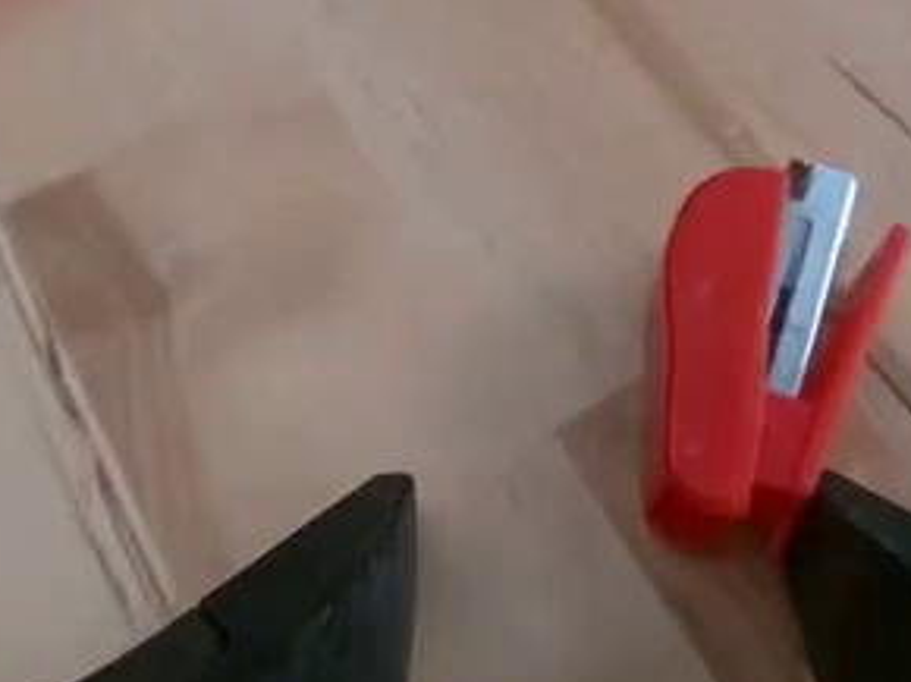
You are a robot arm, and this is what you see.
> Before I go further, how long is the red stapler at (758, 353)?
~0.044 m.
> will need to grip the red stapler at (758, 353), how wide is it
~0.022 m.
